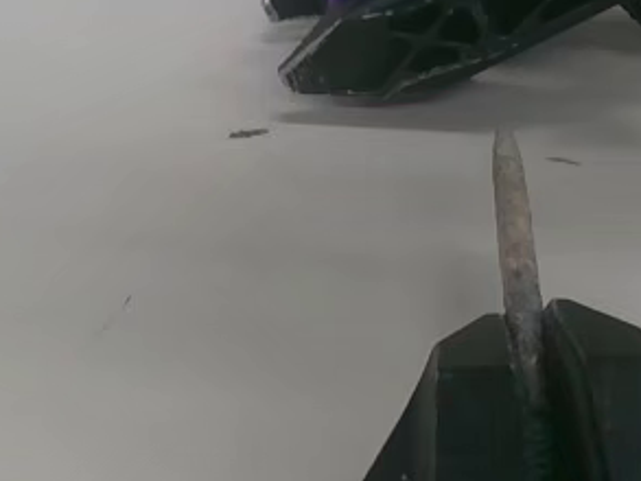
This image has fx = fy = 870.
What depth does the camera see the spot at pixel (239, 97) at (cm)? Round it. Approximately 19 cm
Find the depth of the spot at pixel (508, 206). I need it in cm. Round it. Approximately 12 cm
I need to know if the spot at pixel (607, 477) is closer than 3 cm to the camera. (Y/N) N
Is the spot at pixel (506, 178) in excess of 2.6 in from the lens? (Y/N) Y
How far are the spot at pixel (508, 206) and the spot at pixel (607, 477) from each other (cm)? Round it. Approximately 6 cm
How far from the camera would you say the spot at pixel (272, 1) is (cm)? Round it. Approximately 21 cm
